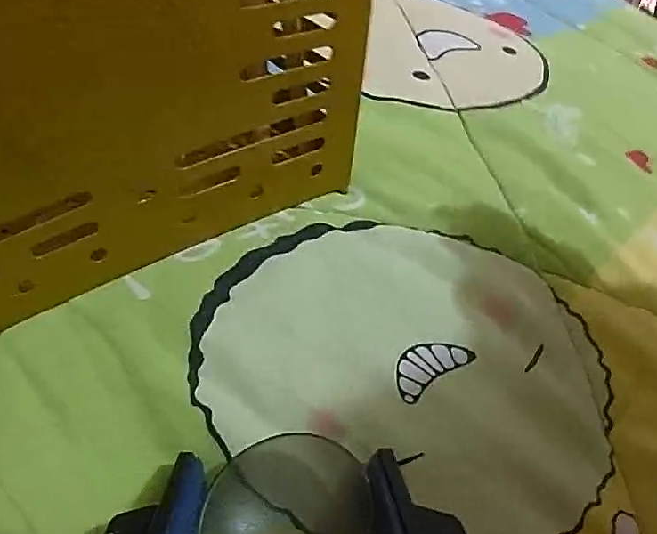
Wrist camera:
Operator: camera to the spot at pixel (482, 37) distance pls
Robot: 27.6cm.
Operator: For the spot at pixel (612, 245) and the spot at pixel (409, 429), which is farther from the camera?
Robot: The spot at pixel (612, 245).
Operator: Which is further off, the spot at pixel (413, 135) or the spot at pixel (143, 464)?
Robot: The spot at pixel (413, 135).
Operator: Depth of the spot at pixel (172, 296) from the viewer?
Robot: 14.7cm.
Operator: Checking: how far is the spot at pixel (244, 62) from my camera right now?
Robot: 13.3cm.
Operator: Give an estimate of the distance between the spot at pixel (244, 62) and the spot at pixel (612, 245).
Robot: 14.2cm.
